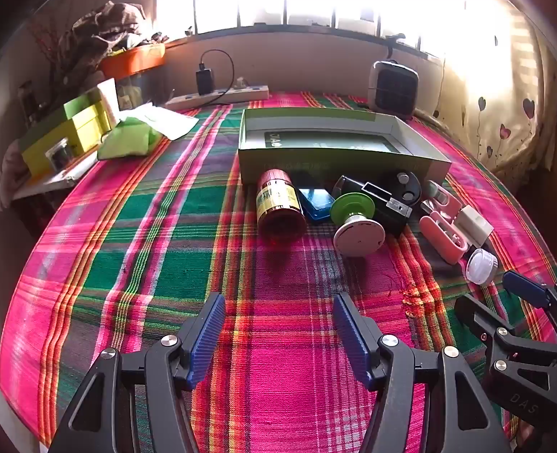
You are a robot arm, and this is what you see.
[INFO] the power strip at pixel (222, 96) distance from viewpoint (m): 0.447
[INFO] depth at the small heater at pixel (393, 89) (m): 0.376
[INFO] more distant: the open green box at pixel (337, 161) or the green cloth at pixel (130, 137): green cloth
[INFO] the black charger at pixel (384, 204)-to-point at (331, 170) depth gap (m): 0.043
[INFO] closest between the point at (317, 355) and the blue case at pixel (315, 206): point at (317, 355)
